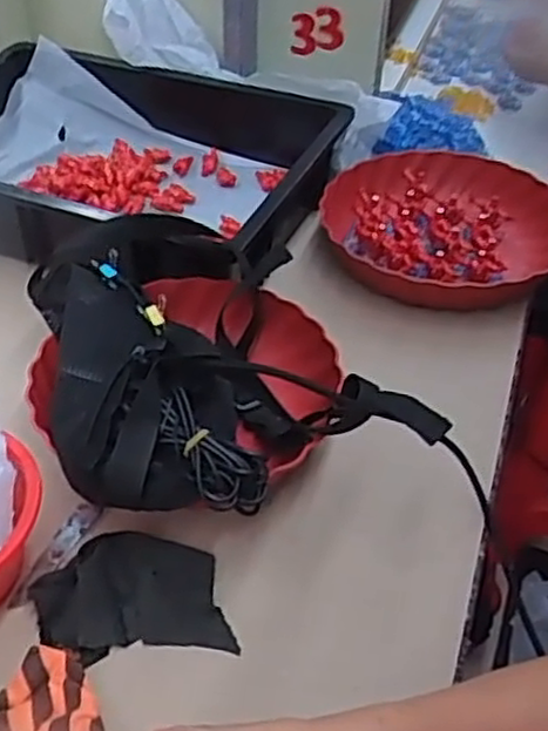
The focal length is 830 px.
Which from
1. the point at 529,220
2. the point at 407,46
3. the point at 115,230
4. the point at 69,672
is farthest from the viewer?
the point at 407,46

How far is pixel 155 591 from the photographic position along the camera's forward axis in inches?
22.06

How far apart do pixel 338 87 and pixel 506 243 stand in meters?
0.237

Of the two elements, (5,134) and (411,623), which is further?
(5,134)

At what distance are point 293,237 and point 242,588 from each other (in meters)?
0.431

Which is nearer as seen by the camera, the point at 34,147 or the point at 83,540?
the point at 83,540

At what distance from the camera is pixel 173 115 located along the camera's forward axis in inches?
38.61

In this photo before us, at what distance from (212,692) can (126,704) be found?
0.181 ft

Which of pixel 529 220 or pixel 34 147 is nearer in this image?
pixel 529 220

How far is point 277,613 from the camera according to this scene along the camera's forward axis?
565 millimetres

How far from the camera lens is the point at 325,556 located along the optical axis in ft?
1.955

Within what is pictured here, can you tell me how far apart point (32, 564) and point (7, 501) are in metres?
0.048

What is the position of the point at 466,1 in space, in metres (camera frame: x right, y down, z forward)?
(0.313, -0.594, 1.387)

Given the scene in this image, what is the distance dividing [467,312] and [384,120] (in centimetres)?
26.3

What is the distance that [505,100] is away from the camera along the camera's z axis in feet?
3.641

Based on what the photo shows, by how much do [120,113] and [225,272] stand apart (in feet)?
1.231

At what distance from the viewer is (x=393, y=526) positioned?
61.4 centimetres

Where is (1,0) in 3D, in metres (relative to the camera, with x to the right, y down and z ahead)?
(-0.339, -0.454, 1.028)

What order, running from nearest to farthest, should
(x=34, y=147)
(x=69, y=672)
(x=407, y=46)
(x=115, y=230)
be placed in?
1. (x=69, y=672)
2. (x=115, y=230)
3. (x=34, y=147)
4. (x=407, y=46)

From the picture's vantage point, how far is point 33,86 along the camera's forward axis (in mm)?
1002

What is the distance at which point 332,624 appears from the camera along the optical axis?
563 mm

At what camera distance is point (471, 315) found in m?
0.786

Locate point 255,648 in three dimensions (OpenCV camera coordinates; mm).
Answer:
(-12, 186, 546)
